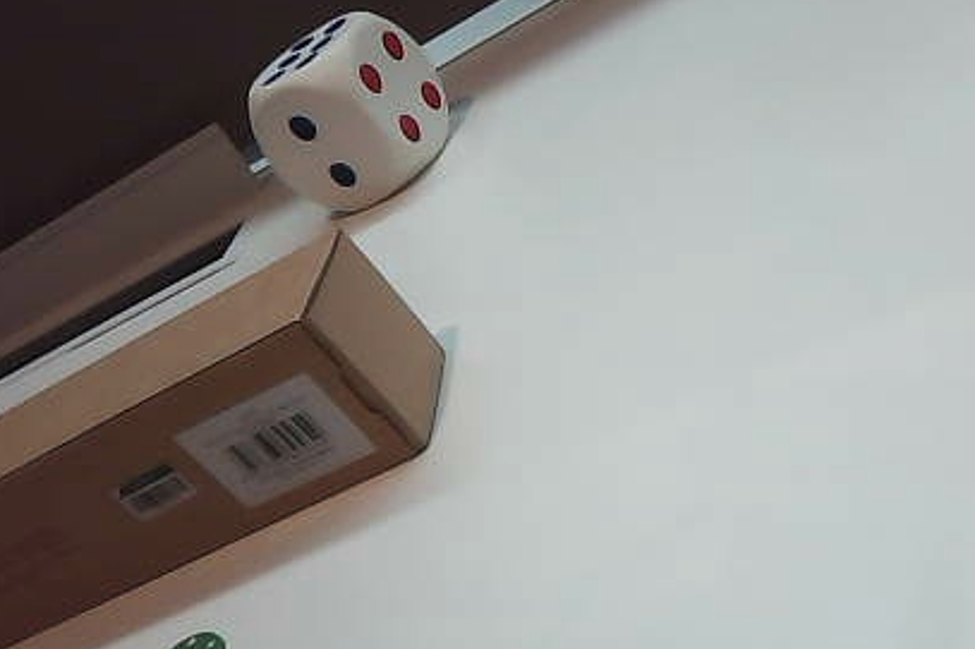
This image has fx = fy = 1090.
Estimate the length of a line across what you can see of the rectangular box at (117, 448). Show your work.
True span ≈ 8.5 cm
Endpoints: (76, 375), (181, 563)
Span in pixels = √((181 − 76)² + (563 − 375)²) = 215 px
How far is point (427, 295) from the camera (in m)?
0.491
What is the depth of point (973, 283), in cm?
30.4
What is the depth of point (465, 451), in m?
0.378
